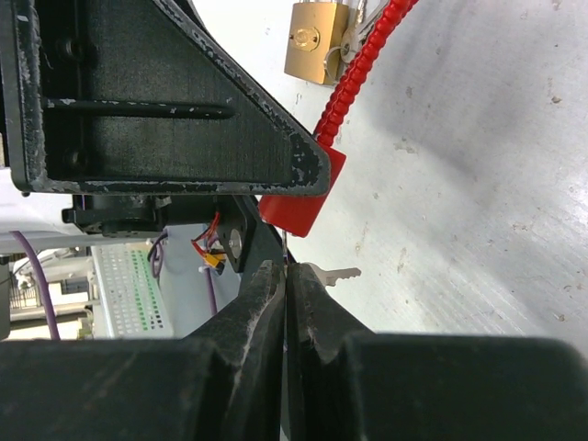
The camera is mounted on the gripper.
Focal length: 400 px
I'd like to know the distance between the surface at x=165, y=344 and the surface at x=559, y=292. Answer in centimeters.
roughly 14.7 centimeters
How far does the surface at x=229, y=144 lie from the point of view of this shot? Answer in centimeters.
roughly 11.9 centimeters
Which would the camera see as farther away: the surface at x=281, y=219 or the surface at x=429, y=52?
the surface at x=429, y=52
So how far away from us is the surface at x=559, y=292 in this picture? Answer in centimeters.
roughly 13.7 centimeters
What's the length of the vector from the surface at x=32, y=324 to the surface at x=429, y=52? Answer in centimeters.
roughly 334.5 centimeters
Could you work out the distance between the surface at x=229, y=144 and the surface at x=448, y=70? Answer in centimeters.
roughly 11.2 centimeters
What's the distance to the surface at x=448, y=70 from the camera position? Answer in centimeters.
roughly 17.4 centimeters
